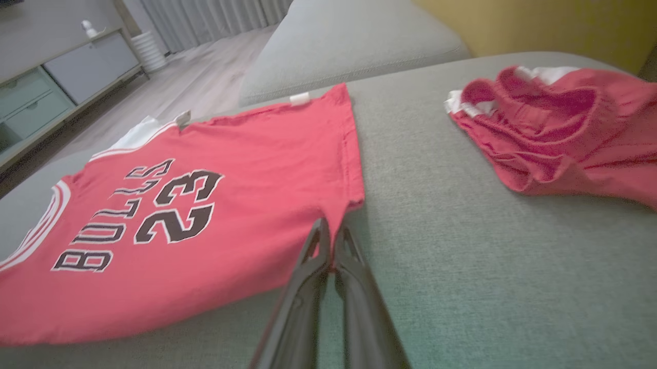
In this picture, how far from the camera is the spot at 601,61? In centimetres, please. Round it. Reply in plain English.
Approximately 44 cm.

What's the depth to the spot at 427,130? In centimetres, please. Round it. Reply in plain English.
It's roughly 25 cm from the lens.

Which sits further from the lens, the spot at 532,330 or the spot at 486,150? Reply in plain English.
The spot at 486,150, I'd say.

How much distance lies between the spot at 427,130 and the spot at 582,134, point to point? In centimetres, please. Round it. Reply in plain English.
Approximately 12 cm.

More than 8 cm between the camera and the spot at 582,134? (Y/N)
Y.

How far would I have to move to get from the spot at 486,150 to the spot at 532,330 in a straight line? In centimetres, please. Round it. Reply in plain English.
Around 14 cm.

Which object has the greater depth, the spot at 248,122 or the spot at 97,282? Reply in plain English.
The spot at 248,122 is further.

Now find how far the spot at 601,61 is from the spot at 97,282. In centimetres, please. Round it. Reply in plain English.
roughly 81 cm

